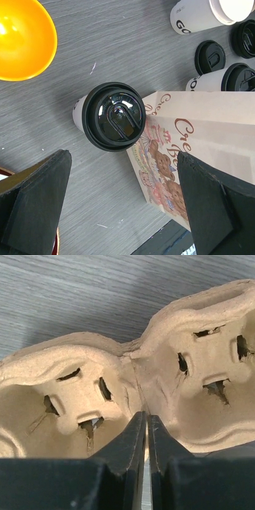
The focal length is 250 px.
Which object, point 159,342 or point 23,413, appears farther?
point 23,413

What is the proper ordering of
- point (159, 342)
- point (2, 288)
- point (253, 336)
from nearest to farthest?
point (159, 342), point (253, 336), point (2, 288)

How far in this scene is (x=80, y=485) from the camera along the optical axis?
0.123 feet

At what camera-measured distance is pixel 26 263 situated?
0.185 m

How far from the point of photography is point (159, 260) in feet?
0.602

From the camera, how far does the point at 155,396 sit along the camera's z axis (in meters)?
0.140

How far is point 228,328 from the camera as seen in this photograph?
0.528 ft

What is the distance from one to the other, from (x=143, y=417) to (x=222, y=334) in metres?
0.082

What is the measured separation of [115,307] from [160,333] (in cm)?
7.7

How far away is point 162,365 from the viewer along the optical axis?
0.145 meters

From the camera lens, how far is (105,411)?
0.186 meters

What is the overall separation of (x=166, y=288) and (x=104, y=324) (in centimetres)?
5.7

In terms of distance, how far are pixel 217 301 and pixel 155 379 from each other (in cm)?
5.8

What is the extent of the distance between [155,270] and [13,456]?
163 millimetres

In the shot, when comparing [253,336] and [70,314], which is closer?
[253,336]

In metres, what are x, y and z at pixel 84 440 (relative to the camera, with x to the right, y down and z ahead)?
(-0.033, 0.045, 0.193)

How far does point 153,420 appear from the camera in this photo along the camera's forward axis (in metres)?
0.124

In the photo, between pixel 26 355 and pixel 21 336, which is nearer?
pixel 26 355

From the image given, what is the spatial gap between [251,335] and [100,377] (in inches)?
4.18

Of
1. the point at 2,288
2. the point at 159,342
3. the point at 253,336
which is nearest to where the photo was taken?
the point at 159,342

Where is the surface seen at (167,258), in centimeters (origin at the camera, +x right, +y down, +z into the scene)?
(3.0, -9.2, 18.3)

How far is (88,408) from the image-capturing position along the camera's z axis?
181 mm

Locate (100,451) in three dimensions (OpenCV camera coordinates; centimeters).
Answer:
(-1.0, 2.5, 8.8)
